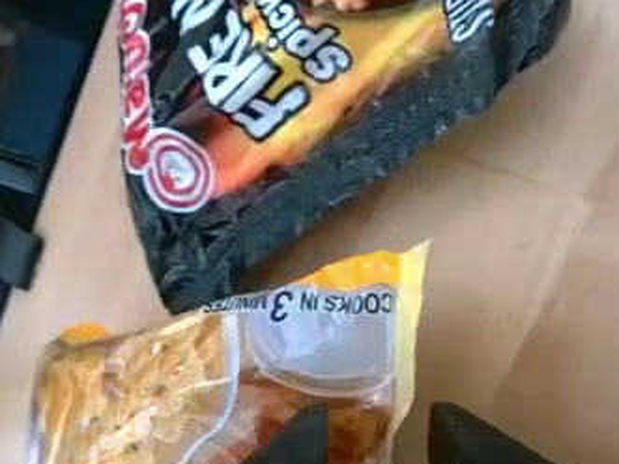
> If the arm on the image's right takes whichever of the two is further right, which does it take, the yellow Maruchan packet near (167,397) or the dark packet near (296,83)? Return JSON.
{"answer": "the dark packet"}
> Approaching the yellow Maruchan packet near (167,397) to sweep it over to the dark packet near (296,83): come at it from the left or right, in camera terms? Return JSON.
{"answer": "left"}
